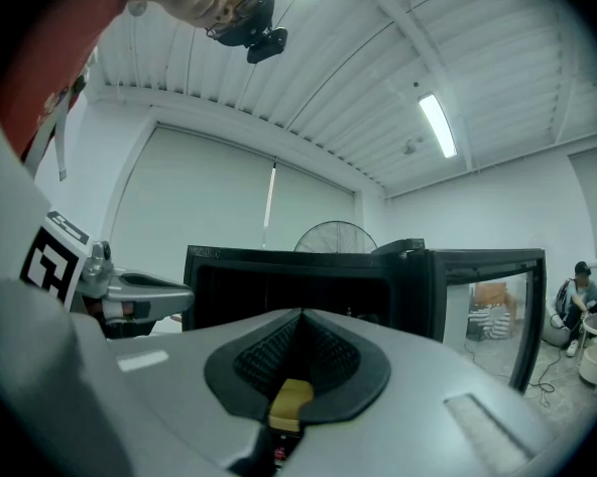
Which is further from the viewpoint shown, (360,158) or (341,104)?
(360,158)

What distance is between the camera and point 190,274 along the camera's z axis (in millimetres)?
241

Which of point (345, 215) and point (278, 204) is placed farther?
point (345, 215)

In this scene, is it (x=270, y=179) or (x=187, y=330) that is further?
(x=270, y=179)

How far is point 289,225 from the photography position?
7.141 ft

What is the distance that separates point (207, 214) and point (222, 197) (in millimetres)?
279

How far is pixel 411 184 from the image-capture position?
2.663 m

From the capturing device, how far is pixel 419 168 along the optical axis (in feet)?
7.598

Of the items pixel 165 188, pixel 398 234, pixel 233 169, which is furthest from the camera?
pixel 398 234

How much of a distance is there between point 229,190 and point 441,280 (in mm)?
2033

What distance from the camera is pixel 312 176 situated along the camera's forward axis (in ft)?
8.075

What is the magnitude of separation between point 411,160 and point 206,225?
3.392 m

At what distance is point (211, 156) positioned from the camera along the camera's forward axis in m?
1.644

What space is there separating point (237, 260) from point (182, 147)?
215.3 cm

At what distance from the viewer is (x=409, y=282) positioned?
159mm

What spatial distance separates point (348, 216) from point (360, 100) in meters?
1.936

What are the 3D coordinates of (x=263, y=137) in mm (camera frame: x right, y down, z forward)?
(-466, -1336, 1775)

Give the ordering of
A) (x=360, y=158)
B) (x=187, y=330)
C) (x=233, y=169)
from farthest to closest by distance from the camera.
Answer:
1. (x=360, y=158)
2. (x=233, y=169)
3. (x=187, y=330)

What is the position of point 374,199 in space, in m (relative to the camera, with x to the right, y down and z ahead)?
(1.638, -0.847, 3.009)

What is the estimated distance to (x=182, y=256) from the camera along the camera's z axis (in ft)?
4.739

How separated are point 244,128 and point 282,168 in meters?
0.790

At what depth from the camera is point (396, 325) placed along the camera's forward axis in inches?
6.69

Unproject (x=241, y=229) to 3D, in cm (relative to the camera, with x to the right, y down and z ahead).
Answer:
(-70.4, -11.1, 181.7)
